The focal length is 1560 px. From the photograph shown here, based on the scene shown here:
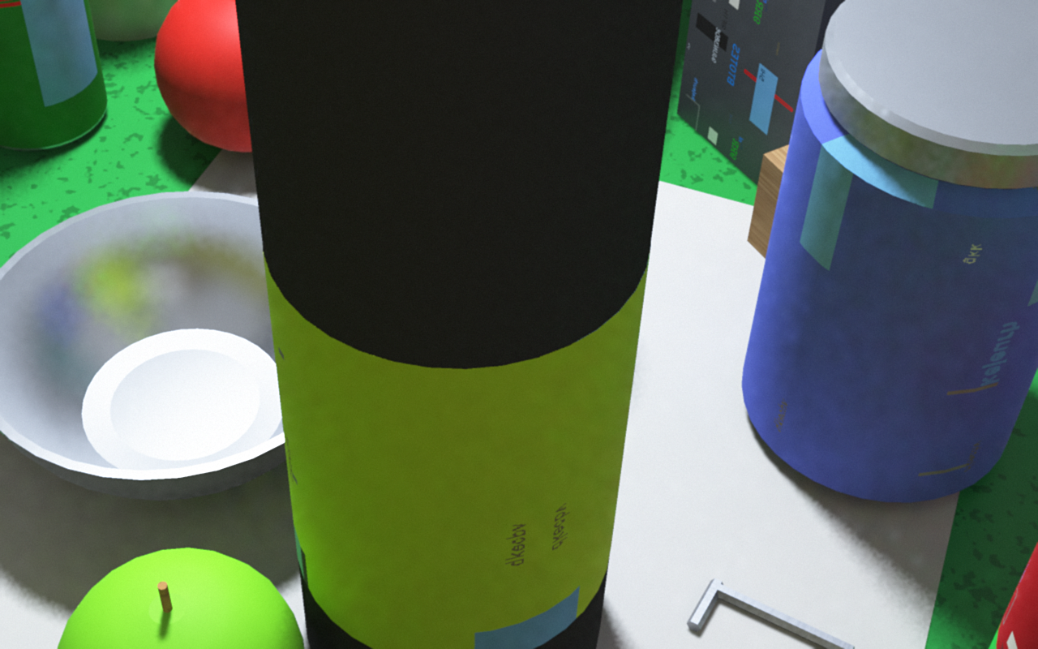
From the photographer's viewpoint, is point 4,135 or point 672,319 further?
point 4,135

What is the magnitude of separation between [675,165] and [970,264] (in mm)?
210

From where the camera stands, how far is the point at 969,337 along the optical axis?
0.44m

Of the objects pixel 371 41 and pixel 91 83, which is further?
pixel 91 83

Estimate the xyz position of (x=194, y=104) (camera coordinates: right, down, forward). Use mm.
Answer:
(-119, -81, 571)

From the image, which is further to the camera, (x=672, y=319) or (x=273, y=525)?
(x=672, y=319)

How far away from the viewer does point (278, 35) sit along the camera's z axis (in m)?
0.28

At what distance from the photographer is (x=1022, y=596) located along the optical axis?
1.302 feet

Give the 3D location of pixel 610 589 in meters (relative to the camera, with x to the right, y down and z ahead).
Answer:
(0.028, 0.080, 0.472)

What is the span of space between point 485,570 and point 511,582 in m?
0.01

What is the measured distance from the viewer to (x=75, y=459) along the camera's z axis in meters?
0.48

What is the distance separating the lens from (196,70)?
1.853 feet

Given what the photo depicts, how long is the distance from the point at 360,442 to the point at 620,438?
0.07 metres

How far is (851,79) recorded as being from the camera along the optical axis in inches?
16.18

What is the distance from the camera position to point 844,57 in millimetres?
417

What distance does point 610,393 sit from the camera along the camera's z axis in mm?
356
